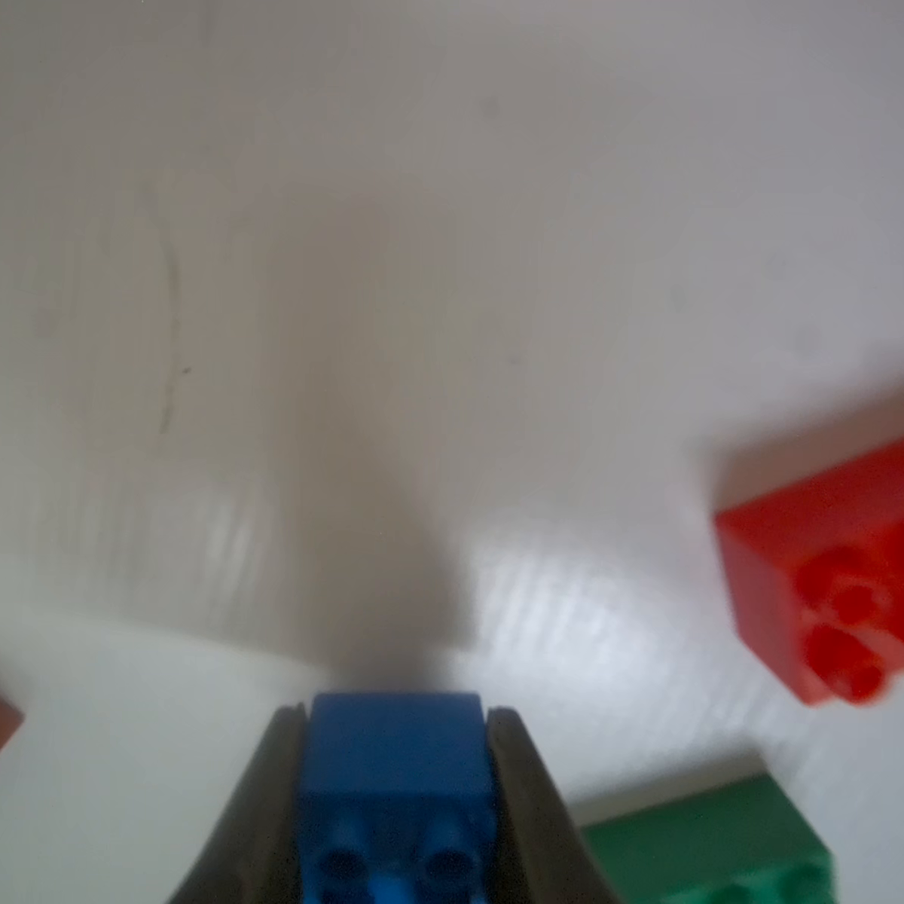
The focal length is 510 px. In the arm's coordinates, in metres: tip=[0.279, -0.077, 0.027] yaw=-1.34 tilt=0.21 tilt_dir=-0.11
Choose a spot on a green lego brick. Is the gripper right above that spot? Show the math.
Green lego brick: at (728, 845)
Going straight down, the gripper lands at: (396, 736)
Offset right in the picture ≈ 0.077 m
Offset up in the picture ≈ -0.040 m
Picture right, in the arm's axes = (cos(yaw), sin(yaw)) = (cos(-1.34), sin(-1.34)) = (0.229, -0.973)
Picture up, in the arm's axes = (-sin(yaw), cos(yaw)) = (0.973, 0.229)
Move = offset right * picture right + offset up * picture up = 0.077 * (0.229, -0.973) + (-0.040) * (0.973, 0.229) = (-0.021, -0.084) m
Target = tip + move = (0.279, -0.077) + (-0.021, -0.084) = (0.258, -0.161) m
Distance to move = sqrt((-0.021)^2 + (-0.084)^2) = 0.087 m
Lined up (within 0.02 m)? 0.087 >= 0.02, so no
